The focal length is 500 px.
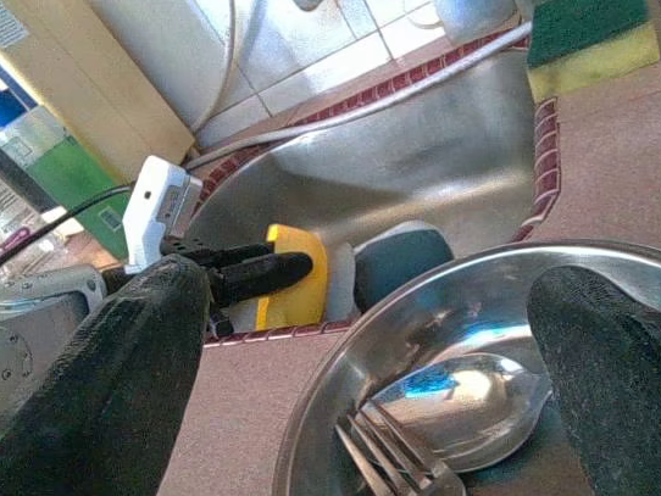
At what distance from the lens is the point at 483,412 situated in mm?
155

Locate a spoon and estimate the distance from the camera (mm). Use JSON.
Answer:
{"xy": [461, 397], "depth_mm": 160}

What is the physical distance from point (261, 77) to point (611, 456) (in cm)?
61.6

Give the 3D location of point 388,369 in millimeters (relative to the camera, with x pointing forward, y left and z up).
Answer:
(187, -22, -47)

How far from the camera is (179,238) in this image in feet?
0.99

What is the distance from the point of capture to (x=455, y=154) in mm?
507

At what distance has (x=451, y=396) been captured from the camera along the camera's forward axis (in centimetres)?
16.3

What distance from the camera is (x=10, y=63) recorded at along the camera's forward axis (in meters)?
0.50

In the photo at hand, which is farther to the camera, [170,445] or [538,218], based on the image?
[538,218]

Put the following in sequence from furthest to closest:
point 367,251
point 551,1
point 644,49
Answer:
point 367,251 → point 551,1 → point 644,49

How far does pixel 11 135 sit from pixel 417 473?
19.41 inches

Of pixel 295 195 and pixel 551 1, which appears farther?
pixel 295 195

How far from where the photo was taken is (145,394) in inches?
2.77

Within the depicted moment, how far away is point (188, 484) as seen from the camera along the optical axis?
0.727ft

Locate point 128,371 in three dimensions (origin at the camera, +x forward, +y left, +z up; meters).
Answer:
(0.066, 0.027, -0.017)

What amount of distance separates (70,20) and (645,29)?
57.9 centimetres

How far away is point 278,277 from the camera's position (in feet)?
1.10

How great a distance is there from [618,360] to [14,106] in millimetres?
550
